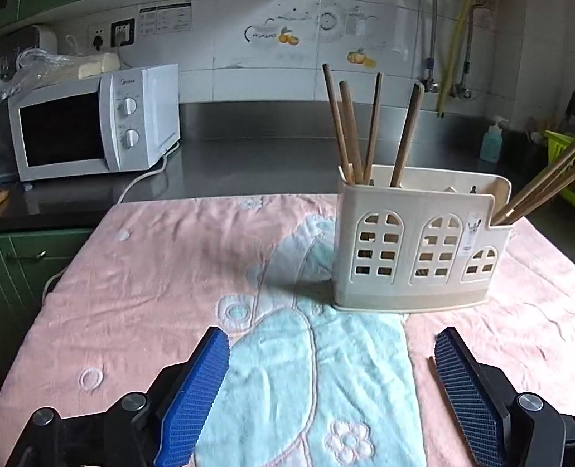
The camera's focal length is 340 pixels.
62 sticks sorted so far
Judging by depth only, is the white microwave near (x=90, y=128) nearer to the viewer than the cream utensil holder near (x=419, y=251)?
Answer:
No.
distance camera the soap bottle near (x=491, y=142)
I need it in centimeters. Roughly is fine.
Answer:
97 cm.
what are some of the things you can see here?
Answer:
a microwave, a basket, wooden sticks, a quilted cloth, a bottle
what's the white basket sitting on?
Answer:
a pink and light blue cloth
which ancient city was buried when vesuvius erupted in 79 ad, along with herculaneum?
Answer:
pompeii
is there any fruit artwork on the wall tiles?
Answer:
yes, there is
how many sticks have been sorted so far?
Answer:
62 sticks
